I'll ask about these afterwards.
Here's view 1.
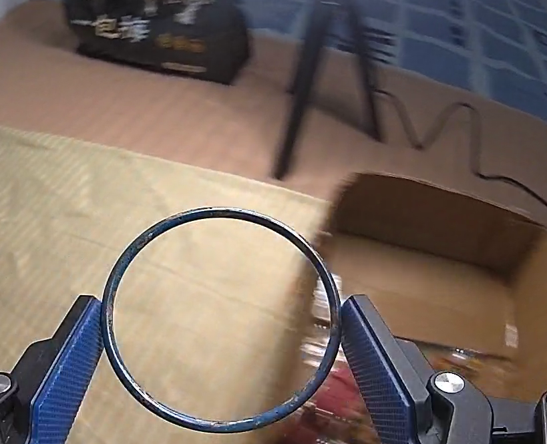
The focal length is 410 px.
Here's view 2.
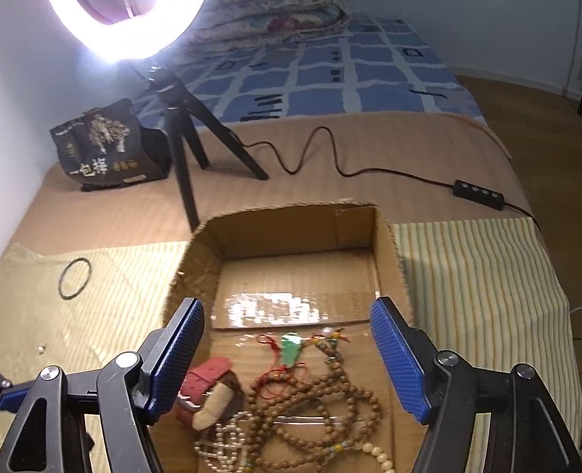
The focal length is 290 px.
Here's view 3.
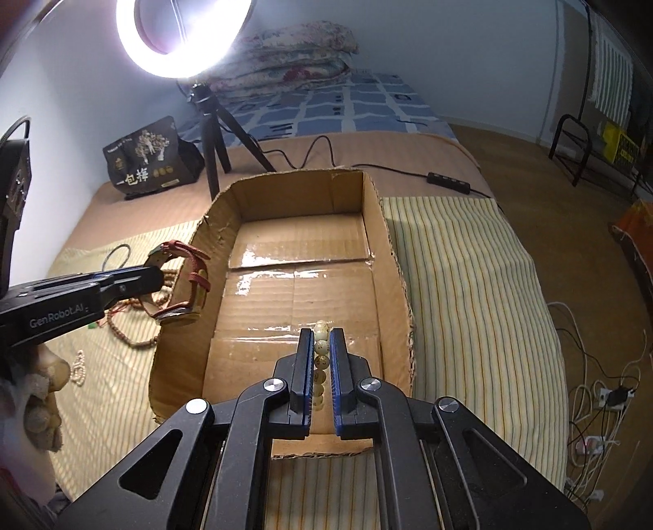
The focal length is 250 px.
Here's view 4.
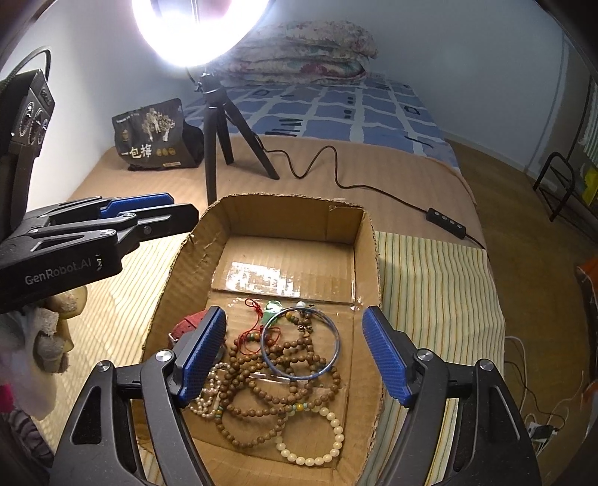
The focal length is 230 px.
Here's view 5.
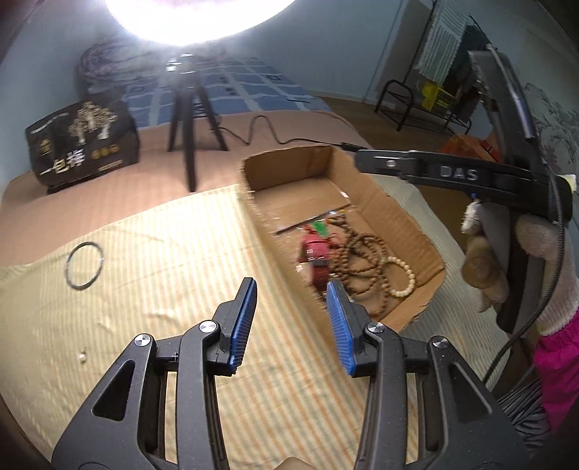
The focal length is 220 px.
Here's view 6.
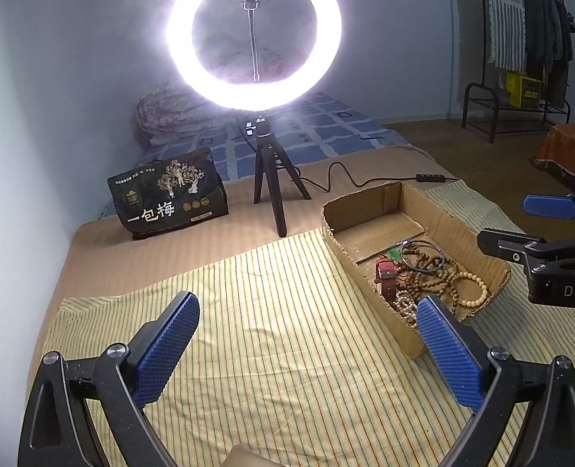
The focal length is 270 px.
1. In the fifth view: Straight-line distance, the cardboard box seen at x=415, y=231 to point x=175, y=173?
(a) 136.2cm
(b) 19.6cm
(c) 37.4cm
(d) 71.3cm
(c) 37.4cm
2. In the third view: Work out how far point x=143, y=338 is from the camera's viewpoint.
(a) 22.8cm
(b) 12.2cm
(a) 22.8cm
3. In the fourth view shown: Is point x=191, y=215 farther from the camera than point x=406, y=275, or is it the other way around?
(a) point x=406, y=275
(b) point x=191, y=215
(a) point x=406, y=275
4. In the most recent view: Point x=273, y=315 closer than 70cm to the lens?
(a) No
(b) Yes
(b) Yes
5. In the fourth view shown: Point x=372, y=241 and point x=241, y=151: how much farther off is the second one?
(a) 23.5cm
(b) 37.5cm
(a) 23.5cm
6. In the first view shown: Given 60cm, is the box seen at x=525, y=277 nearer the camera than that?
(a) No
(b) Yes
(b) Yes
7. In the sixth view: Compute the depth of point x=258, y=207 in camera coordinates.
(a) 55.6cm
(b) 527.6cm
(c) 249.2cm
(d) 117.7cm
(a) 55.6cm
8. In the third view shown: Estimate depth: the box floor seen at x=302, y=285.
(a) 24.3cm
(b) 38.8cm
(a) 24.3cm
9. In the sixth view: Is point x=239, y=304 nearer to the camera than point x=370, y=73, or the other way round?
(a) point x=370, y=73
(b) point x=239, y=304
(b) point x=239, y=304
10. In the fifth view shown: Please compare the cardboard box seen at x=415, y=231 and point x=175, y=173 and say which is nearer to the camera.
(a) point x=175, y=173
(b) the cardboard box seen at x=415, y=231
(b) the cardboard box seen at x=415, y=231
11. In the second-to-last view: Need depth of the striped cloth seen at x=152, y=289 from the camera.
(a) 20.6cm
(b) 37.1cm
(a) 20.6cm
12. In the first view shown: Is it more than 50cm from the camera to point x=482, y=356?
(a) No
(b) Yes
(a) No
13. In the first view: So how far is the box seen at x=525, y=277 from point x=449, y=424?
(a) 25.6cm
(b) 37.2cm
(a) 25.6cm
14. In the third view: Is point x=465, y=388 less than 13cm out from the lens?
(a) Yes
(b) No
(b) No
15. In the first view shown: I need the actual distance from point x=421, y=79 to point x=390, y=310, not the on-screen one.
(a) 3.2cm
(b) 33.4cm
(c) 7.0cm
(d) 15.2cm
(b) 33.4cm
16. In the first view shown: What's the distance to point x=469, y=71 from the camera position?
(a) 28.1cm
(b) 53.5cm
(b) 53.5cm
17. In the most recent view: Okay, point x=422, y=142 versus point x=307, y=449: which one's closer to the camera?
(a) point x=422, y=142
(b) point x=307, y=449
(b) point x=307, y=449
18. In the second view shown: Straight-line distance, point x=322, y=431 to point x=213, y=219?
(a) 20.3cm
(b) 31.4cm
(a) 20.3cm
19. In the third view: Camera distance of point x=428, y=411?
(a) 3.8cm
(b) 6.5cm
(b) 6.5cm
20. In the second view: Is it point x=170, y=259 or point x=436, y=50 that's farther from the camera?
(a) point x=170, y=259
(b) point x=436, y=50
(b) point x=436, y=50
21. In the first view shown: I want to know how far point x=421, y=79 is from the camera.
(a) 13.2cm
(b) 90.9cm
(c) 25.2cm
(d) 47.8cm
(d) 47.8cm
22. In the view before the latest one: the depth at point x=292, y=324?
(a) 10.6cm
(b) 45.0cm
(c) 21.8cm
(c) 21.8cm
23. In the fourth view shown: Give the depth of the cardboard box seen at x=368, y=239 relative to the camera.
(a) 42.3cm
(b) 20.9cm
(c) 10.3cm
(b) 20.9cm
